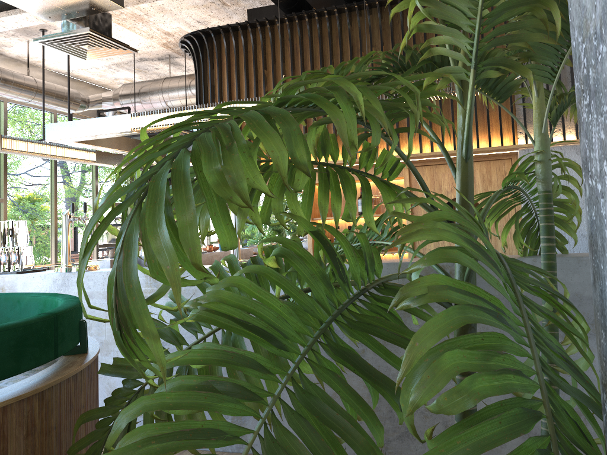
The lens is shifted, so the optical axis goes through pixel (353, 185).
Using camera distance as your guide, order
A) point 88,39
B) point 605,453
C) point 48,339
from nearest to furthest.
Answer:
1. point 605,453
2. point 48,339
3. point 88,39

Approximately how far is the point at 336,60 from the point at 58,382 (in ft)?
12.7

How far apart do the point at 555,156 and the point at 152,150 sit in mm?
1928

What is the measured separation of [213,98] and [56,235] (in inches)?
221

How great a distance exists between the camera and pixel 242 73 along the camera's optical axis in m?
5.35

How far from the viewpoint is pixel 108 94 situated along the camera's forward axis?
8.89m

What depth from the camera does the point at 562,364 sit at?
3.41 feet

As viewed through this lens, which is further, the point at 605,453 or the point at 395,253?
the point at 395,253

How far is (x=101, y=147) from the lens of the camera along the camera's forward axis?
5070 mm

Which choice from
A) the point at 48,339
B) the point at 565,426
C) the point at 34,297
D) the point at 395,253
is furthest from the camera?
the point at 395,253

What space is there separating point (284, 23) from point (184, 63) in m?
4.64

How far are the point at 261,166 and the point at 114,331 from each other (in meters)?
0.94

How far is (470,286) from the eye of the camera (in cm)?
101

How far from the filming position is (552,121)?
2449mm

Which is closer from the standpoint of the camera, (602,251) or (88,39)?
(602,251)

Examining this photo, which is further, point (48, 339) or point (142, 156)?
point (48, 339)

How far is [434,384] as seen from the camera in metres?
0.80

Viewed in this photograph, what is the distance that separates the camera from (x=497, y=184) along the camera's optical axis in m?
5.03

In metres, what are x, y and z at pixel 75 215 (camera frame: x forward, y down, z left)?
(9.71, 0.56, 5.13)

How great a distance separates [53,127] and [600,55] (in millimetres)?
4865

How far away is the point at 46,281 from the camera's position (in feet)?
12.9

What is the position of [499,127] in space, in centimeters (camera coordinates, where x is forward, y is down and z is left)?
(461, -51, -128)

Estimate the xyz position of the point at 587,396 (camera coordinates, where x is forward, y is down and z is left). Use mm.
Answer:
(975, 392, -434)
